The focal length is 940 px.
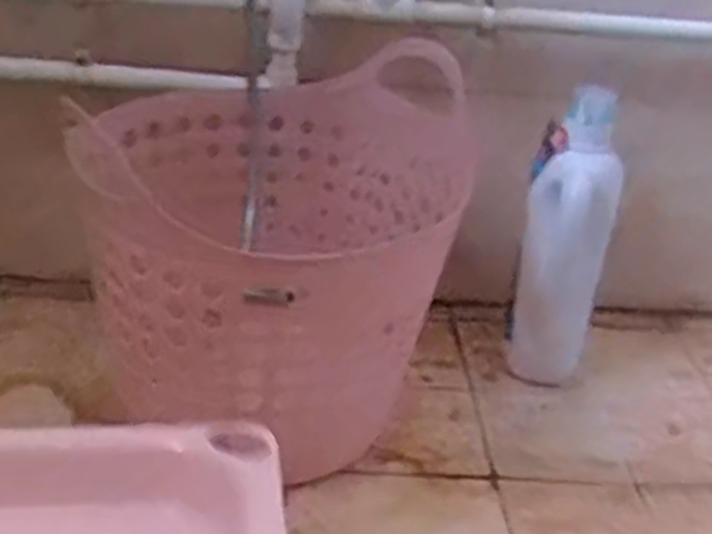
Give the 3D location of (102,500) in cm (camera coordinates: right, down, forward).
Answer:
(-11.3, 10.4, 41.8)

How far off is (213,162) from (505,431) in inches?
17.89

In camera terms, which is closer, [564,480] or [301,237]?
[564,480]

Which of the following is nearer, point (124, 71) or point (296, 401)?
point (296, 401)

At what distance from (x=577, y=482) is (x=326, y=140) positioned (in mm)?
464

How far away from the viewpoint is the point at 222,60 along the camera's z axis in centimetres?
99.5

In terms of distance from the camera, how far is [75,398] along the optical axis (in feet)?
3.384

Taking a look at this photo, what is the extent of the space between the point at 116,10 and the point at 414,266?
0.427m

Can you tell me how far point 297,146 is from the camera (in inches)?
42.69

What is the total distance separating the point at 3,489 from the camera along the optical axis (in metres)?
0.418

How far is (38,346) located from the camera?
1064 mm

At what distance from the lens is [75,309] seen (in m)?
1.123

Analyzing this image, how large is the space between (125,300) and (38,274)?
19.75 inches

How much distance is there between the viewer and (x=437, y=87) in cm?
97.9

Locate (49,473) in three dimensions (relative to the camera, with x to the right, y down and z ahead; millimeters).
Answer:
(-138, 93, 422)

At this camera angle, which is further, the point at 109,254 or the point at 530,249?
the point at 530,249

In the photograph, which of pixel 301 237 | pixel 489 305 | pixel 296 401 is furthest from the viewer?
pixel 489 305

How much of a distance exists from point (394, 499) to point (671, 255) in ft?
1.779

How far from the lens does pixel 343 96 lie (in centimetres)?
104.6

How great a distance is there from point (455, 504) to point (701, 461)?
295 millimetres

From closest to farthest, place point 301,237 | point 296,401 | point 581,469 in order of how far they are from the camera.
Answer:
point 296,401, point 581,469, point 301,237

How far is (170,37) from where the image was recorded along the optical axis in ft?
3.280

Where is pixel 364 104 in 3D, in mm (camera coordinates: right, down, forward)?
(9, -179, 1037)
